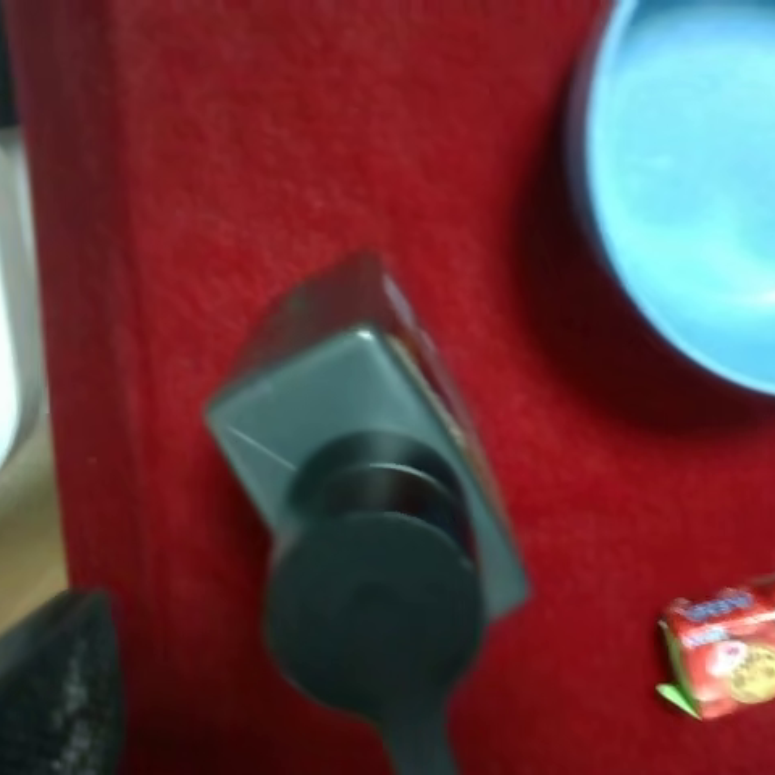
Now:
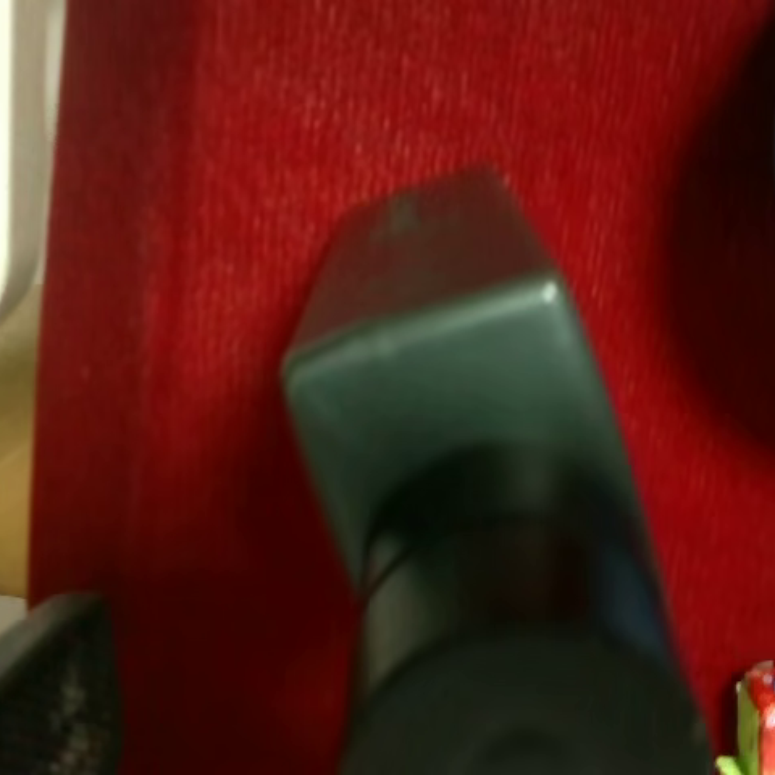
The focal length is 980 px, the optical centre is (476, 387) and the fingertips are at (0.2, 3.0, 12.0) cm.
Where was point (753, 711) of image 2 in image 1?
[674, 640]
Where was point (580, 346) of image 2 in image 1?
[396, 363]
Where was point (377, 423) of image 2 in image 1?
[273, 438]
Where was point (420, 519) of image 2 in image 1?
[307, 486]
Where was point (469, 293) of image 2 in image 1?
[315, 343]
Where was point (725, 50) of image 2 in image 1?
[528, 134]
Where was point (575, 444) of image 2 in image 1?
[409, 427]
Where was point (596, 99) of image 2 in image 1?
[440, 187]
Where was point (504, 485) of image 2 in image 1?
[365, 455]
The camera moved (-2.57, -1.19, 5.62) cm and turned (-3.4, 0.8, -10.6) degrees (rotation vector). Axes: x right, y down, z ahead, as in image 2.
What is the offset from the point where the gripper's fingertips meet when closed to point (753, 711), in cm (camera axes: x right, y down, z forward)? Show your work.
Same point in image 1: (674, 640)
Lens distortion: small
With the camera's turn undone = (674, 640) rotated by (3.4, -0.8, 10.6) degrees = (613, 609)
Parallax in x = 613 − 753 = -140 px
Pixels from centre = 613 − 476 = 137 px
Depth = (focal length × move right − pixels from centre × move ahead) ÷ parallax = (980 × (-2.57) − 137 × 5.62) ÷ (-140) = (-2518.6 − 769.94) ÷ (-140) = -3288.54 ÷ (-140) = 23.5 cm
Right of the camera = (x − centre x) × depth ÷ focal length = (753 − 476) × 23.5 ÷ 980 = 6.6 cm
Down from the camera = (y − centre y) × depth ÷ focal length = (711 − 387) × 23.5 ÷ 980 = 7.8 cm
Offset = (right, down, depth) − fingertips = (6.6, 7.8, 23.5) − (0.2, 3.0, 12.0) = (6.4, 4.8, 11.5) cm
Between the fingers? no
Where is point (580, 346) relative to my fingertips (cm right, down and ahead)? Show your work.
Same point in image 1: (396, 363)
Lens distortion: small
With the camera's turn undone = (396, 363) rotated by (3.4, -0.8, 10.6) degrees = (393, 289)
Parallax in x = 393 − 580 = -187 px
Pixels from centre = 393 − 476 = -83 px
Depth = (focal length × move right − pixels from centre × move ahead) ÷ parallax = (980 × (-2.57) − (-83) × 5.62) ÷ (-187) = (-2518.6 − (-466.46)) ÷ (-187) = -2052.14 ÷ (-187) = 11.0 cm
Right of the camera = (x − centre x) × depth ÷ focal length = (580 − 476) × 11.0 ÷ 980 = 1.2 cm
Down from the camera = (y − centre y) × depth ÷ focal length = (346 − 387) × 11.0 ÷ 980 = -0.5 cm
Offset = (right, down, depth) − fingertips = (1.2, -0.5, 11.0) − (0.2, 3.0, 12.0) = (1.0, -3.5, -1.0) cm
Between the fingers? no
